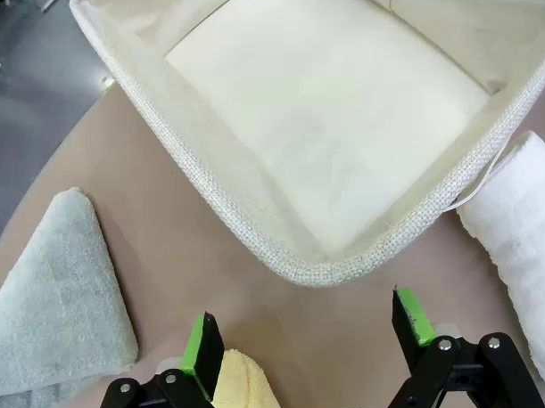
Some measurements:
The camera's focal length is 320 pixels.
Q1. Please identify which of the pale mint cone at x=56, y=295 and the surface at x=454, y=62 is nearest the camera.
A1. pale mint cone at x=56, y=295

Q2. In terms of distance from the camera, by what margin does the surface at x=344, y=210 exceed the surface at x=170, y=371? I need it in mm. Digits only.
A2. 147

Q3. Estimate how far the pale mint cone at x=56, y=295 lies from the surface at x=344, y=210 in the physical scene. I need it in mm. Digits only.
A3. 230

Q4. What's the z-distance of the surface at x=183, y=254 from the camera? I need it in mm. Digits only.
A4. 267

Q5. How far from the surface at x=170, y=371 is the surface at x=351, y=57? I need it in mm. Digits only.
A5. 263

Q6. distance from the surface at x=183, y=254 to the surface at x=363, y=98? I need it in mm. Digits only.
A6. 199

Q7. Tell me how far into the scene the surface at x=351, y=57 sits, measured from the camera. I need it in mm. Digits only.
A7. 254

